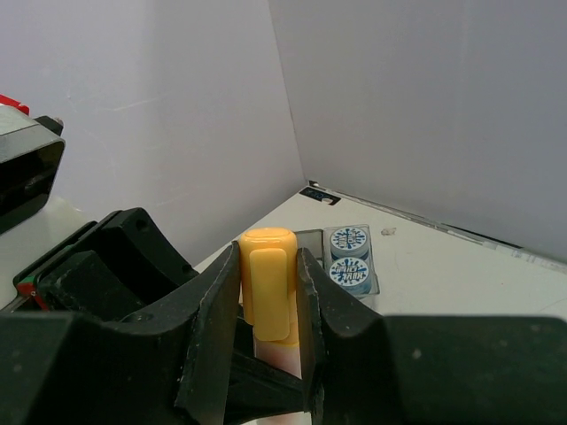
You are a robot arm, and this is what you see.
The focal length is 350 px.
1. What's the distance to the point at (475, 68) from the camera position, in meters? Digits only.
0.495
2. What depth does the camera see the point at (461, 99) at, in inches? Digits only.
21.0
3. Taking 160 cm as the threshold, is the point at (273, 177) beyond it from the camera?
no
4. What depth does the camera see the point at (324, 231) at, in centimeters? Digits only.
61.3
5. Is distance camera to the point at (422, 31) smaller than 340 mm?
no
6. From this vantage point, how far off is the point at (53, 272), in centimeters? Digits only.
13.0
